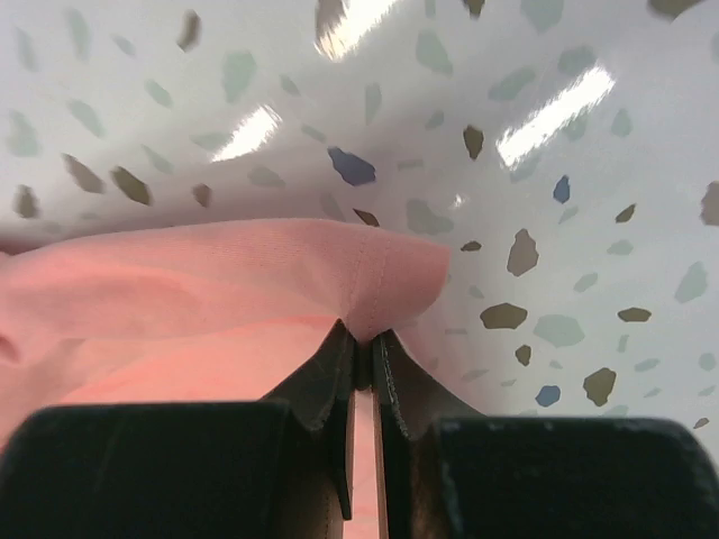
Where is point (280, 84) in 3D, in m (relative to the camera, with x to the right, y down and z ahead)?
(-0.034, -0.074, 0.169)

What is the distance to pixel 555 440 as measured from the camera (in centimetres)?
3.2

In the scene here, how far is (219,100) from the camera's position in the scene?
175mm

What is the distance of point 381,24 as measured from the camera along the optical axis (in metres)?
0.153

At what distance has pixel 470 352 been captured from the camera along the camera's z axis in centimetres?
22.3

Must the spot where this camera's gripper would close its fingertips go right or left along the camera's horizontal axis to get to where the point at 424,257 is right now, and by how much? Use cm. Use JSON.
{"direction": "right", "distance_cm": 2.0}

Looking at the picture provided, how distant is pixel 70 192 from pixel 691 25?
0.258 meters

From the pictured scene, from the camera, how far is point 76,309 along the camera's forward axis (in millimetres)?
186

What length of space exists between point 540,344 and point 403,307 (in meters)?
0.096

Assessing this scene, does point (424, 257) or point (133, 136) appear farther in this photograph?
point (133, 136)

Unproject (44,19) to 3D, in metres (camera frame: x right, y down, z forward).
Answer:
(-0.124, -0.099, 0.168)

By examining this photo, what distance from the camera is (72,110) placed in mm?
185

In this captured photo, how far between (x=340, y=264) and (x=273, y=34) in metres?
0.089

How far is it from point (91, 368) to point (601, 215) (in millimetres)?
245

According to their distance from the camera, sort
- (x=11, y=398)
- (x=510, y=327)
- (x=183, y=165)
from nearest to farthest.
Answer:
(x=183, y=165), (x=510, y=327), (x=11, y=398)

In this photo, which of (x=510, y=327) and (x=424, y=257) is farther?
(x=510, y=327)

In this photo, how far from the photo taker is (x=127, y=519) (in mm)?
29

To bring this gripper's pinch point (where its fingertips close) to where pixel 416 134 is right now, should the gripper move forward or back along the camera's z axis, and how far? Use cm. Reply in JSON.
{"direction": "forward", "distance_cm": 2.2}

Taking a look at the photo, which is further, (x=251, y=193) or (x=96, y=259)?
(x=251, y=193)

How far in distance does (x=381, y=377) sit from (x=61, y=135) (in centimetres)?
18.8

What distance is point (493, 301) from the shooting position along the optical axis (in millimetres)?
206

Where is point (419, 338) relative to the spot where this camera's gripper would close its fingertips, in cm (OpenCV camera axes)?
(2.7, 1.3, 7.4)

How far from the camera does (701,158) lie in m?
0.162

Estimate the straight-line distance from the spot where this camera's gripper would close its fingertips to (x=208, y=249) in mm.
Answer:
62

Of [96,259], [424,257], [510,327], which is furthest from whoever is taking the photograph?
[510,327]

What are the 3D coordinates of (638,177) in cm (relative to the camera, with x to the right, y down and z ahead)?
(10.4, -3.8, 16.8)

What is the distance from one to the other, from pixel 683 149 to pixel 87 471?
0.649 ft
